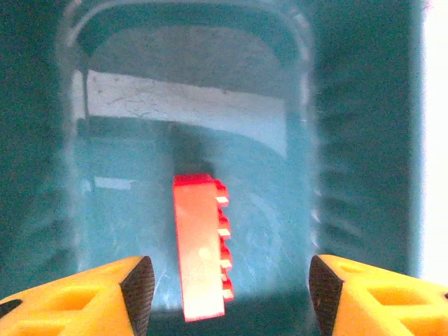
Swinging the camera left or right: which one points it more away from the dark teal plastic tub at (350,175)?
left
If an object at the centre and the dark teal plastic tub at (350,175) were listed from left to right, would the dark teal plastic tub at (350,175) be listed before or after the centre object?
after
